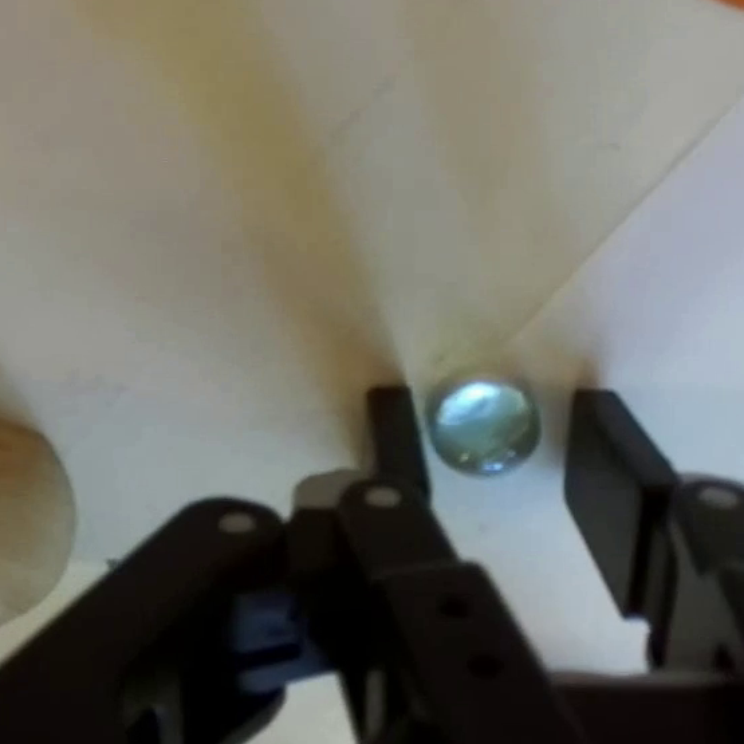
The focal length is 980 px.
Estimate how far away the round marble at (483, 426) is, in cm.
17.5
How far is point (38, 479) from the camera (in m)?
0.162
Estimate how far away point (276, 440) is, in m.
0.169
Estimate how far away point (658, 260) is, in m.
0.159
